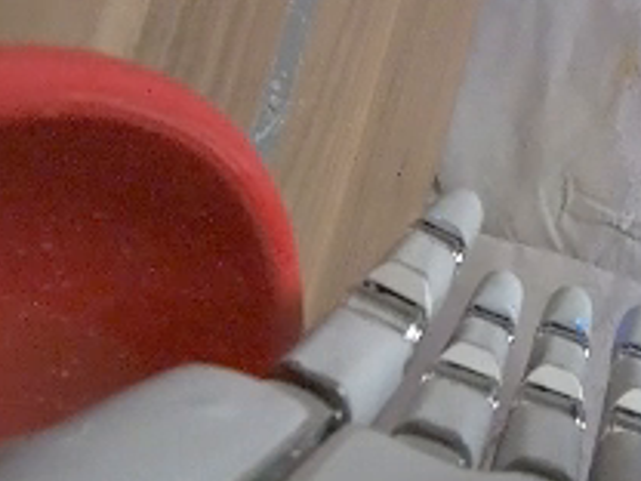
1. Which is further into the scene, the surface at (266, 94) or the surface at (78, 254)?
the surface at (266, 94)
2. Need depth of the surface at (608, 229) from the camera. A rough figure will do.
46 cm
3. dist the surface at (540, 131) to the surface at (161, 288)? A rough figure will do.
39 cm
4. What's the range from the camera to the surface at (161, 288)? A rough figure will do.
16 cm
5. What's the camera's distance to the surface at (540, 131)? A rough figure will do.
49 cm
